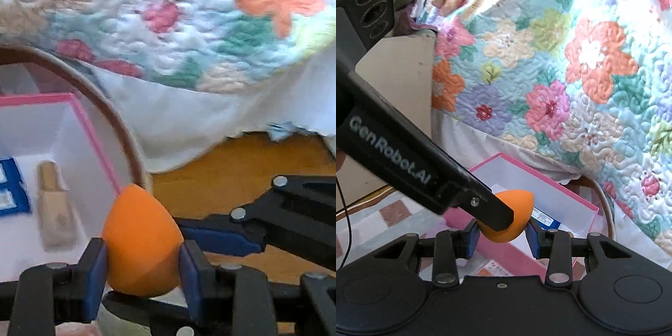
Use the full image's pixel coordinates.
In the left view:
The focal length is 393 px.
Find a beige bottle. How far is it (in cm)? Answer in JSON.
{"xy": [52, 207], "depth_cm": 41.9}
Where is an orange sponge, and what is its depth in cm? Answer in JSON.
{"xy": [141, 248], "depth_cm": 14.6}
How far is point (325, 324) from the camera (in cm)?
7.0
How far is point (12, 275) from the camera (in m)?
0.381
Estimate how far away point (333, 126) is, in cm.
63.3
